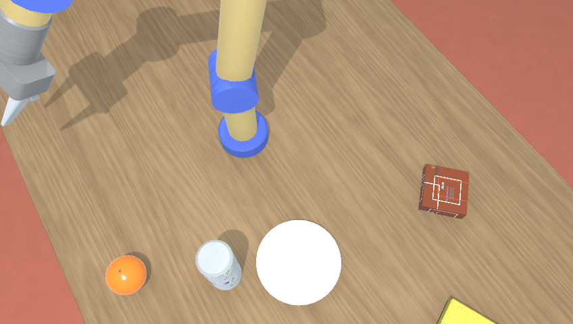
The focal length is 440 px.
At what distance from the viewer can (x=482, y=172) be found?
0.818 metres

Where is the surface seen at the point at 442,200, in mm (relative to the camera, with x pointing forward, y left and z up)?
(769, -271, -67)

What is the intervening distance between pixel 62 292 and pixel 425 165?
1.458m

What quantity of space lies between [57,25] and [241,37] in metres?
0.619

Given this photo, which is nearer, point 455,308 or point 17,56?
point 17,56

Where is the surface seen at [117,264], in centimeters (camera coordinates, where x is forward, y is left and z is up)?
(69.9, 26.6, -16.1)

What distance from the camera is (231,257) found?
0.625 m

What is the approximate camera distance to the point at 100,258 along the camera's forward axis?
758 millimetres

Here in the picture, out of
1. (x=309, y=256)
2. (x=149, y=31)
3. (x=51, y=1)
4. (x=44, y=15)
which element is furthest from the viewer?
(x=149, y=31)

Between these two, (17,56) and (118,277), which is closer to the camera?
(17,56)

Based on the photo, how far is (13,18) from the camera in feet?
1.658

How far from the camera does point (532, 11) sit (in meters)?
2.184

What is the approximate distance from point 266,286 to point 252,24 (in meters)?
0.413

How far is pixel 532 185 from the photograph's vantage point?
2.647 feet

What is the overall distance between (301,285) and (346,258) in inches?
3.54

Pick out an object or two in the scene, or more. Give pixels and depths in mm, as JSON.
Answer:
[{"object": "box", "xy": [444, 191], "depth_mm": 776}, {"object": "plate", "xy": [299, 262], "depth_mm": 749}, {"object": "can", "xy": [218, 264], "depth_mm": 619}]

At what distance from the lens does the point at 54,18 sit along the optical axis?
38.28 inches

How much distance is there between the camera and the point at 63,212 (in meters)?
0.791
